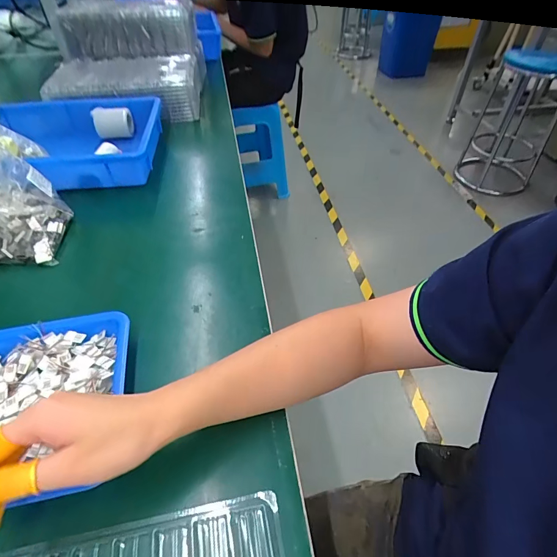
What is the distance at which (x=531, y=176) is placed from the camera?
6.002 ft

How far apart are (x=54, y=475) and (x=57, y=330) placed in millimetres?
190

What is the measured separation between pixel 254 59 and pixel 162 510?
1.478 metres

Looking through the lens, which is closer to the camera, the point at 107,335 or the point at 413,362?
the point at 413,362

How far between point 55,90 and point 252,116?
1.059 m

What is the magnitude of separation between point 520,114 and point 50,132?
83.69 inches

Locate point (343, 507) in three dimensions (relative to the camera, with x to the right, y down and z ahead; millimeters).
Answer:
(80, 281, 442)

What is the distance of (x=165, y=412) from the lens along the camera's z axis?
25.8 cm

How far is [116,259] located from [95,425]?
0.328m

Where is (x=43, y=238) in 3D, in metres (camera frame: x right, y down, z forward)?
(-0.320, -0.054, 0.490)

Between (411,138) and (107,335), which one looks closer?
(107,335)

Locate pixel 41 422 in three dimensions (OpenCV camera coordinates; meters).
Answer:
(-0.150, 0.091, 0.227)

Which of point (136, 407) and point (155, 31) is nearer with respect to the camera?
point (136, 407)

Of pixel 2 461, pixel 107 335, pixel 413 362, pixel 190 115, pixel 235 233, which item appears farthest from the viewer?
pixel 190 115

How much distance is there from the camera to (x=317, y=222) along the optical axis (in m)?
1.742

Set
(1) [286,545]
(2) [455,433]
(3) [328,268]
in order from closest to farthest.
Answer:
1. (1) [286,545]
2. (2) [455,433]
3. (3) [328,268]

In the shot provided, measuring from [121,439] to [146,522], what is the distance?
0.085 metres

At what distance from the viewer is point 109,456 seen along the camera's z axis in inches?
9.25

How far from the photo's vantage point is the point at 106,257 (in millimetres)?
518

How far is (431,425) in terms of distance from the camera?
107.1 cm

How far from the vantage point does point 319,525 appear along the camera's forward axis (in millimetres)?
421

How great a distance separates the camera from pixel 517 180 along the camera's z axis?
6.108ft

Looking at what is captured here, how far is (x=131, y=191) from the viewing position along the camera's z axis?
61.6 cm
